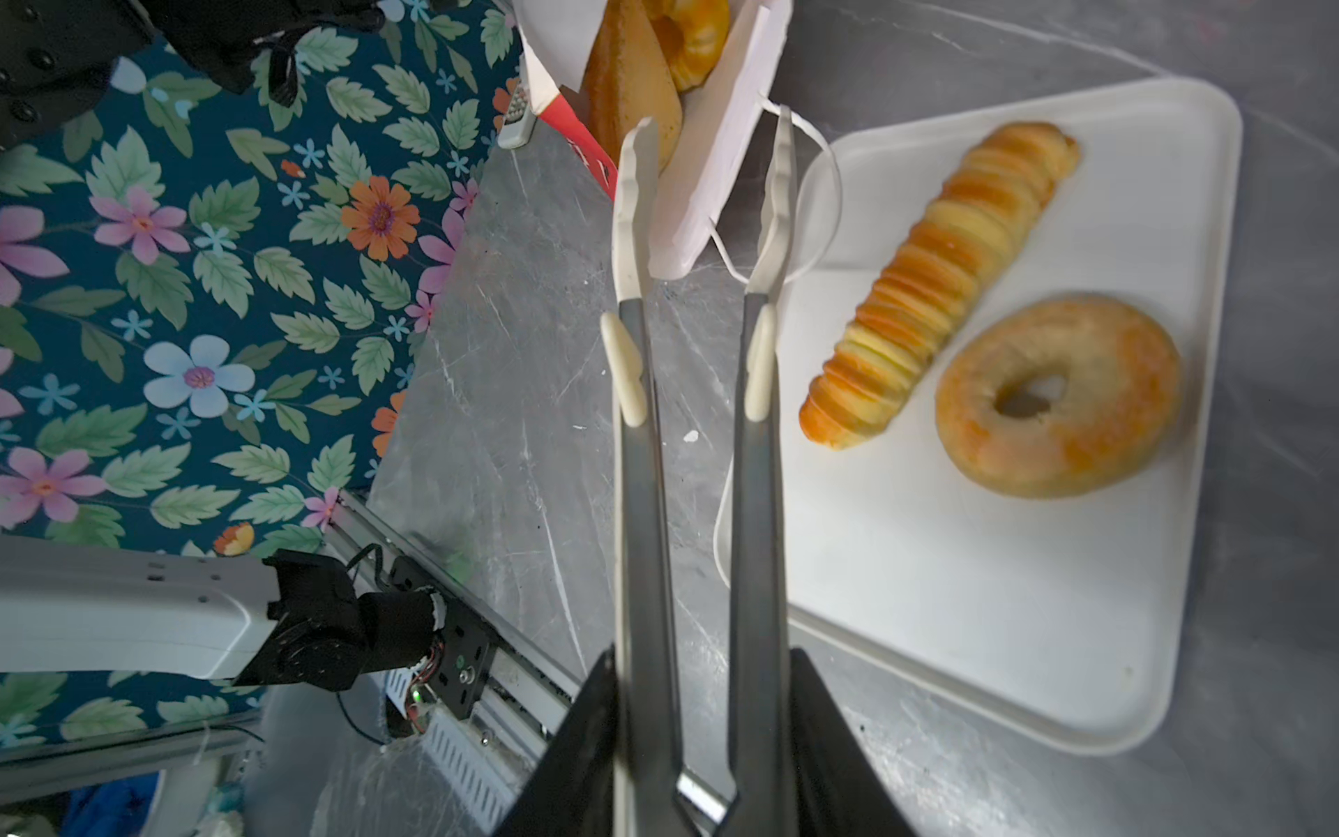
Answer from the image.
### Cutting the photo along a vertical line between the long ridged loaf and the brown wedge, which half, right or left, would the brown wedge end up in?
Left

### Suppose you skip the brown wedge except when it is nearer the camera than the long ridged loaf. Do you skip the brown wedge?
Yes

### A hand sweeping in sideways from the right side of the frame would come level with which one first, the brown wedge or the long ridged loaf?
The long ridged loaf

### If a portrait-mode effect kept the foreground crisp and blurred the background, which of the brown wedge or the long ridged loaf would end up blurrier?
The brown wedge

